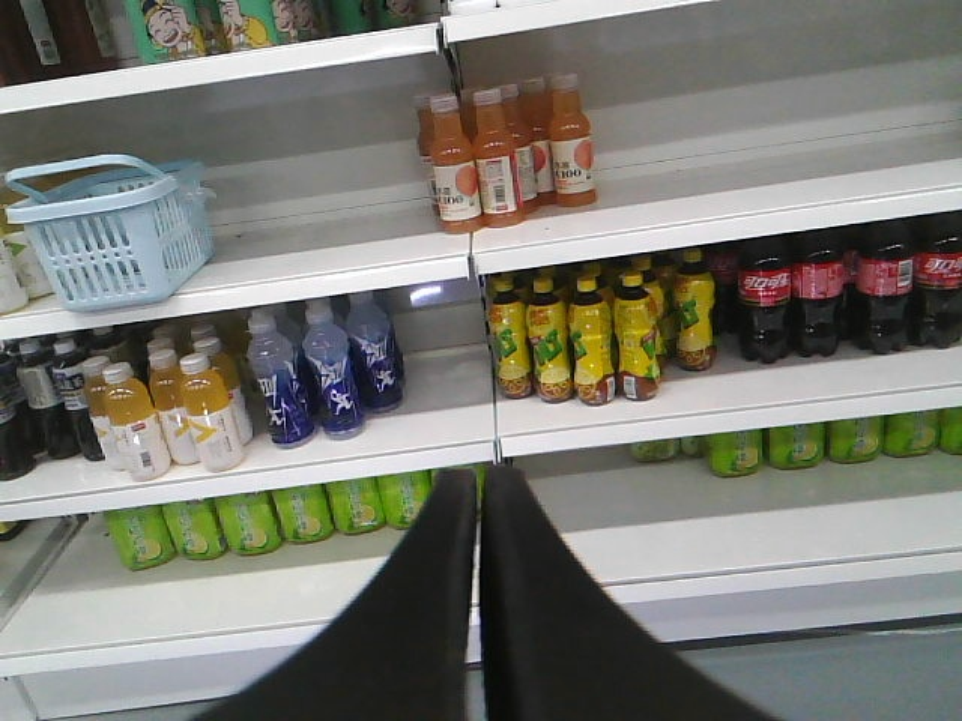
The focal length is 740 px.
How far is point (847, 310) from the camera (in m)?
1.214
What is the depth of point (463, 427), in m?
1.187
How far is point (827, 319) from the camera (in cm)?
118.7
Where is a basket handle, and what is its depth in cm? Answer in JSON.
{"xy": [35, 171], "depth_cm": 93.8}
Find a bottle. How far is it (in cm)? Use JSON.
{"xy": [568, 131], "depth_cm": 113.7}
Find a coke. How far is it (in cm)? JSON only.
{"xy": [762, 259], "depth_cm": 116.9}
